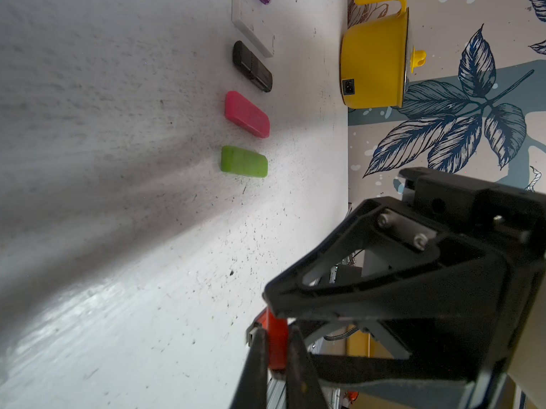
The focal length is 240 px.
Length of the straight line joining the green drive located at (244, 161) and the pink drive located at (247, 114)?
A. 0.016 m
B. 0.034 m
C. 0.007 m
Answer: B
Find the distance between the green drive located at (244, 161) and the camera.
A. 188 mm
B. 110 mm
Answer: A
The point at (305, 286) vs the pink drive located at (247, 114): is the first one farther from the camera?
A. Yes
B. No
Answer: B
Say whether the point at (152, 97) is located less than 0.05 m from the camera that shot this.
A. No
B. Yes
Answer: A
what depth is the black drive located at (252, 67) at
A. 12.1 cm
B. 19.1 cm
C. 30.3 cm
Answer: B
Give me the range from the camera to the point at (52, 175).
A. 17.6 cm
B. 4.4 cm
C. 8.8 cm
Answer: C
